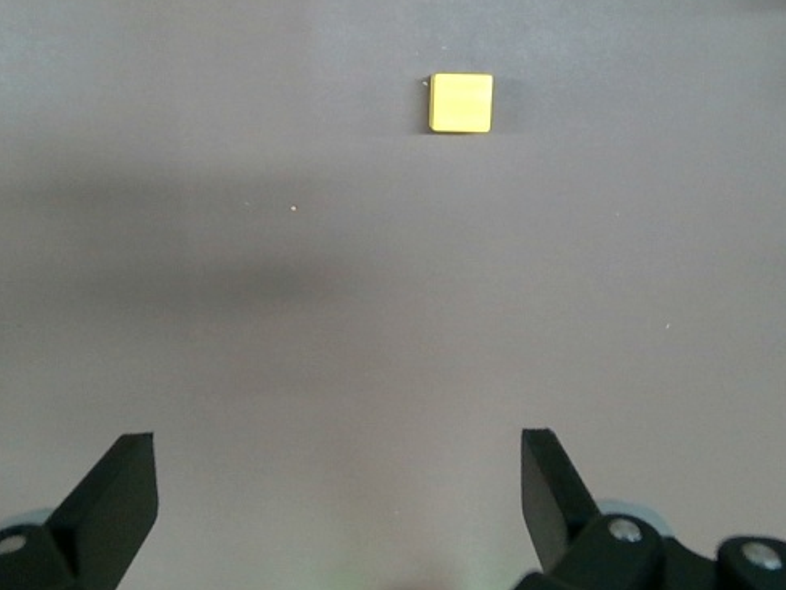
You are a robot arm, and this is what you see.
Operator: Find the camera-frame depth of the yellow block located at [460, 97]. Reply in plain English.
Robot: Maybe 21.3 inches.
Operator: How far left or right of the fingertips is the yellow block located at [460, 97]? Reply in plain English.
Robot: Probably 3.3 inches to the right.
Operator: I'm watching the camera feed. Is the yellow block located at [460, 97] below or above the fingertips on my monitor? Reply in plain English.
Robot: In the shot, the yellow block located at [460, 97] is above the fingertips.
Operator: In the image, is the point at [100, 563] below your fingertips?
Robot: Yes.
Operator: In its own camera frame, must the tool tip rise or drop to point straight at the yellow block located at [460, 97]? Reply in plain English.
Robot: Head up to aim at the yellow block located at [460, 97].
